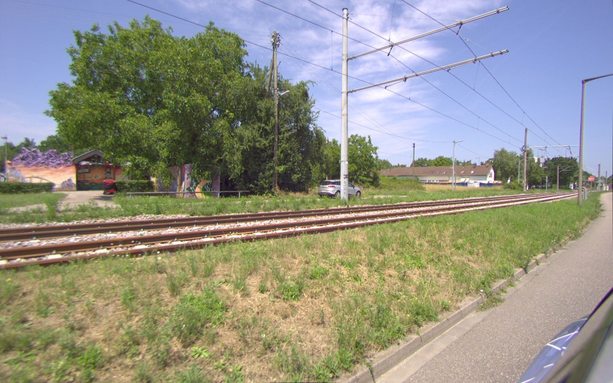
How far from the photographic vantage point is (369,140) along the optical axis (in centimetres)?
4994

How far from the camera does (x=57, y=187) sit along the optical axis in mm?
36525

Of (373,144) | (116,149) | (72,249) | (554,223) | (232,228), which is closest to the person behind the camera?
(72,249)

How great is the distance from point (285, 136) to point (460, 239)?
17924mm

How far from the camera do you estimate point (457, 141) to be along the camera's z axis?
1936 inches

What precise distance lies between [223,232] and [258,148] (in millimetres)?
16950

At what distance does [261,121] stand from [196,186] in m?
6.36

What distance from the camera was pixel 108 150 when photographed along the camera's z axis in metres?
20.9

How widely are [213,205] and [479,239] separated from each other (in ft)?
28.8

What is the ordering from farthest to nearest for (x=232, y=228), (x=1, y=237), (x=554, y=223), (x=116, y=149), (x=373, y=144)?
(x=373, y=144) → (x=116, y=149) → (x=554, y=223) → (x=232, y=228) → (x=1, y=237)

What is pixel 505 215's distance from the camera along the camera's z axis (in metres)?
10.1

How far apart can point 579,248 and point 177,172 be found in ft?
75.4

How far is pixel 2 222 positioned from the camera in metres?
7.71

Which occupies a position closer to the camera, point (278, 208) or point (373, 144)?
point (278, 208)

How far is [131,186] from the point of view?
1356 inches

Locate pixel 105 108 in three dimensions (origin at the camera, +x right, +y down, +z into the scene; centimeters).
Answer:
(-1325, -513, 2136)

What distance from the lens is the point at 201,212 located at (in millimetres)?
11043

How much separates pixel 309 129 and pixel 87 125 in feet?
50.4

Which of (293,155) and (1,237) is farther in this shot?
(293,155)

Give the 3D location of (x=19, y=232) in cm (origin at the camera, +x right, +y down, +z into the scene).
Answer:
(-645, 98, 723)

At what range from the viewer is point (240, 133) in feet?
70.7

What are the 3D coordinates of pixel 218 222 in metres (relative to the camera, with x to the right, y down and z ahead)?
(-2.33, 0.93, 8.83)

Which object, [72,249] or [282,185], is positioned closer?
[72,249]
